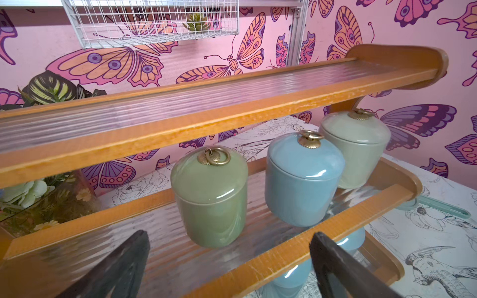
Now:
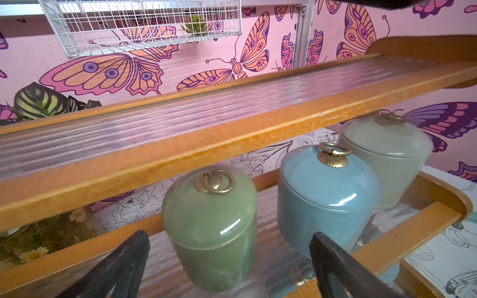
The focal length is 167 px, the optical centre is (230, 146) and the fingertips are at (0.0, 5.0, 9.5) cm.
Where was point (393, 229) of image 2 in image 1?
[358, 204]
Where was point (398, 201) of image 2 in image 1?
[366, 183]
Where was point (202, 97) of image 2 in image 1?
[200, 89]
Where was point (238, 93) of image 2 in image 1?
[234, 86]
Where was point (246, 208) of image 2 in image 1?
[238, 180]
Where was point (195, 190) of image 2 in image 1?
[198, 162]
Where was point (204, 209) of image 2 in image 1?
[205, 176]
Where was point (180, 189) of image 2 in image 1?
[186, 162]
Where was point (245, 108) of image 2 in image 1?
[239, 97]
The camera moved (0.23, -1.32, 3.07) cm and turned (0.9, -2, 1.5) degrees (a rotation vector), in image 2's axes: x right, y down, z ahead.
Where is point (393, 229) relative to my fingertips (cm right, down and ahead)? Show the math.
In image 1: (358, 204)
Lens distortion: small
With the camera's turn undone = (358, 204) rotated by (-0.9, 2, -1.5) degrees = (370, 205)
Shift in y = 205 - 229 = -24 px
Pixels from centre = 205 - 146 = 59 px
Depth = (focal length * move down - pixels from centre * move ahead) / shift = (167 * (-1.32) - 59 * 3.07) / (-24) = (-220.44 - 181.13) / (-24) = -401.57 / (-24) = 16.7 cm
Right of the camera: about 16.4 cm
Down from the camera: about 7.9 cm
From the fingertips = (right, down, depth) - fingertips = (16.4, 7.9, 16.7) - (0.0, 5.0, 9.5) = (16.4, 2.9, 7.2) cm
Between the fingers? no
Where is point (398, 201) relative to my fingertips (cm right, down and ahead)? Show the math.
In image 1: (366, 183)
Lens distortion: small, but non-square pixels can throw off triangulation
Depth: about 20.4 cm
Right of the camera: about 20.7 cm
Down from the camera: about 6.4 cm
From the fingertips = (right, down, depth) - fingertips = (20.7, 6.4, 20.4) - (0.0, 5.0, 9.5) = (20.7, 1.4, 10.9) cm
Between the fingers? no
